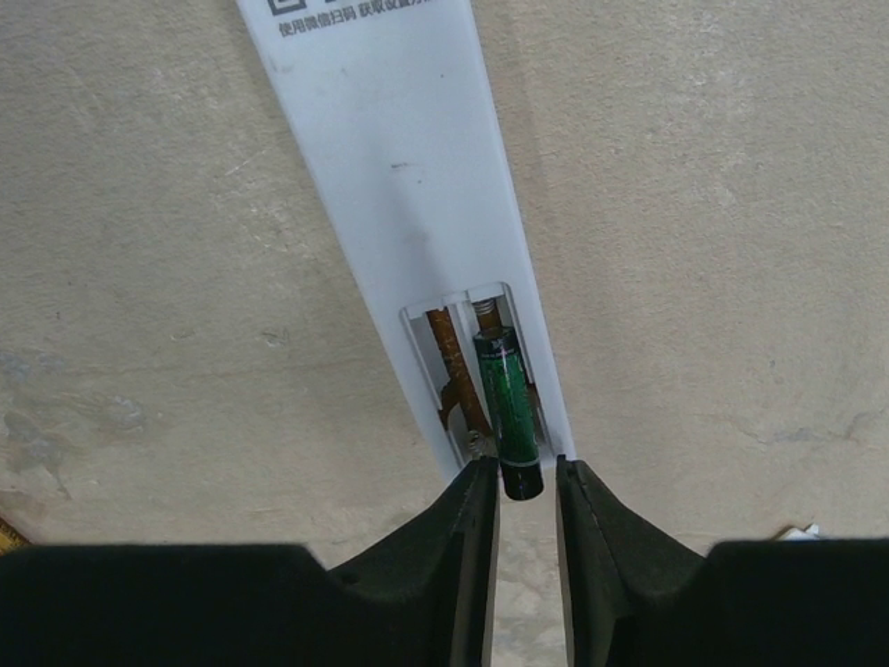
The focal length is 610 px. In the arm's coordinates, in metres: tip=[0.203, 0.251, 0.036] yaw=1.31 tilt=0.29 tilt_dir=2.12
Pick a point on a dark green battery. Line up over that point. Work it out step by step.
Dark green battery: pixel (497, 350)
Going straight down, the gripper lands at: (528, 448)
Offset right in the picture ≈ -0.005 m
Offset up in the picture ≈ 0.028 m
Picture right, in the arm's axes = (cos(yaw), sin(yaw)) = (cos(1.31), sin(1.31)) = (0.258, 0.966)
Picture up, in the arm's axes = (-sin(yaw), cos(yaw)) = (-0.966, 0.258)
Move = offset right × picture right + offset up × picture up = -0.005 × (0.258, 0.966) + 0.028 × (-0.966, 0.258) = (-0.028, 0.002) m
New position = tip + move = (0.203, 0.251) + (-0.028, 0.002) = (0.175, 0.253) m
Length of the move = √((-0.028)² + 0.002²) = 0.028 m
Lined up before moving (within 0.02 m)? 0.028 ≥ 0.02, so no
